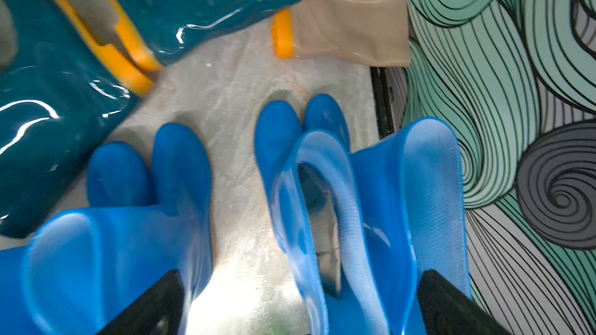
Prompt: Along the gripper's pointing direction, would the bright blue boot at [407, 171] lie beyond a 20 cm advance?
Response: no

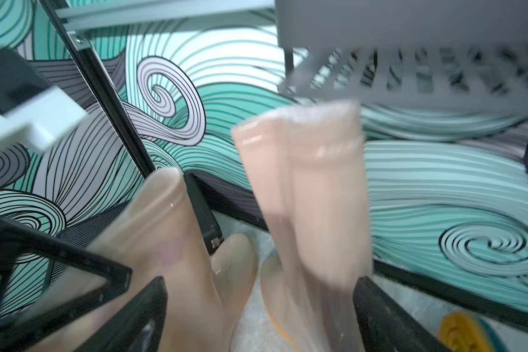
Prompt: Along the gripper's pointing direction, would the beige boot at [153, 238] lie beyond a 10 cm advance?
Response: no

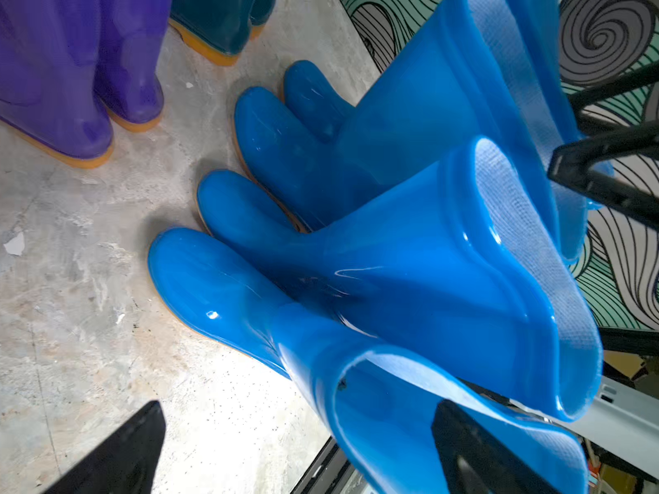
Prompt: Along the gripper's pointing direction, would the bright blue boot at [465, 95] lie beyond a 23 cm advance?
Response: no

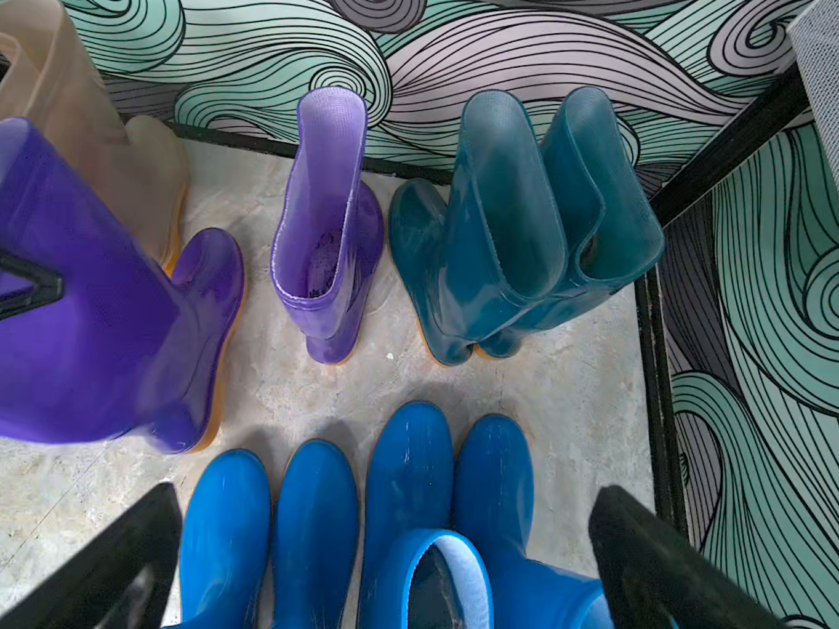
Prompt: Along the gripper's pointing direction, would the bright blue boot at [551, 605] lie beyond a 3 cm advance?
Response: yes

